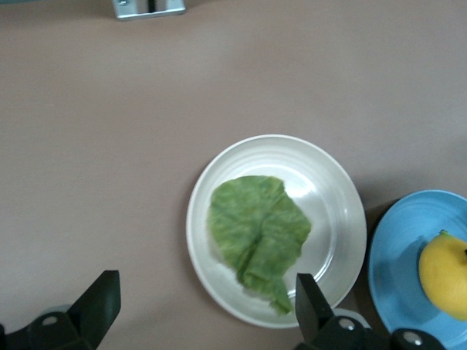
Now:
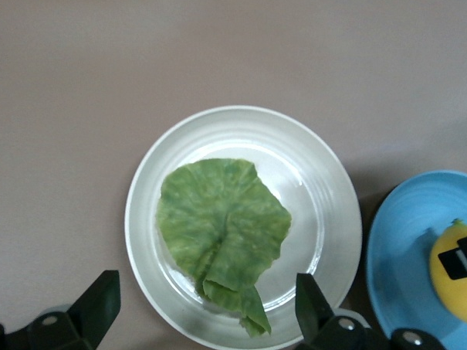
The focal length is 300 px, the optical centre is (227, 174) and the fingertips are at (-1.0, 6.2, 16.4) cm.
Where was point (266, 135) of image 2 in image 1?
[293, 157]
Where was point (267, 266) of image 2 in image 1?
[292, 263]
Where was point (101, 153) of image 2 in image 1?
[163, 170]
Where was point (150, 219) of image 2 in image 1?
[202, 223]
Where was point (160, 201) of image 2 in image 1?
[209, 209]
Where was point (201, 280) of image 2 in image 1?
[242, 271]
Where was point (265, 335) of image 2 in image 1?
[289, 315]
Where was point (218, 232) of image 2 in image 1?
[254, 235]
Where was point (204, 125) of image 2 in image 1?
[244, 149]
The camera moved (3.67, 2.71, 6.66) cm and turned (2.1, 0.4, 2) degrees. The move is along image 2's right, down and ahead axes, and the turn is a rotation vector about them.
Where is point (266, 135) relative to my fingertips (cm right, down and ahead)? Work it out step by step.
Match in image 1: (293, 157)
Lens distortion: small
Corrected for the turn = (293, 157) rotated by (-2.1, -0.4, -2) degrees = (290, 166)
Parallax in y = 166 - 135 = 31 px
Pixels from centre = 166 - 174 = -8 px
Depth = (focal length * move down - pixels from centre * move ahead) / parallax = (300 * 2.71 - (-8) * 6.66) / 31 = (813 - (-53.28)) / 31 = 866.28 / 31 = 27.9 cm
Right of the camera = (x - centre x) * depth / focal length = (266 - 227) * 27.9 / 300 = 3.6 cm
Down from the camera = (y - centre y) * depth / focal length = (135 - 174) * 27.9 / 300 = -3.6 cm
From the fingertips = (right, down, depth) - fingertips = (3.6, -3.6, 27.9) - (-1.0, 6.2, 16.4) = (4.6, -9.8, 11.5) cm
Would closing now pinch that exact spot? no
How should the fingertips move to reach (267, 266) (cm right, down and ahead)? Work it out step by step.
Match in image 1: (292, 263)
Lens distortion: small
Corrected for the turn = (292, 263) rotated by (-2.1, -0.4, -2) degrees = (294, 273)
Parallax in x = 294 - 267 = 27 px
Pixels from centre = 294 - 227 = 67 px
Depth = (focal length * move right - pixels from centre * move ahead) / parallax = (300 * 3.67 - 67 * 6.66) / 27 = (1101 - 446.22) / 27 = 654.78 / 27 = 24.3 cm
Right of the camera = (x - centre x) * depth / focal length = (267 - 227) * 24.3 / 300 = 3.2 cm
Down from the camera = (y - centre y) * depth / focal length = (266 - 174) * 24.3 / 300 = 7.5 cm
From the fingertips = (right, down, depth) - fingertips = (3.2, 7.5, 24.3) - (-1.0, 6.2, 16.4) = (4.2, 1.3, 7.9) cm
Would closing now pinch that exact spot? no
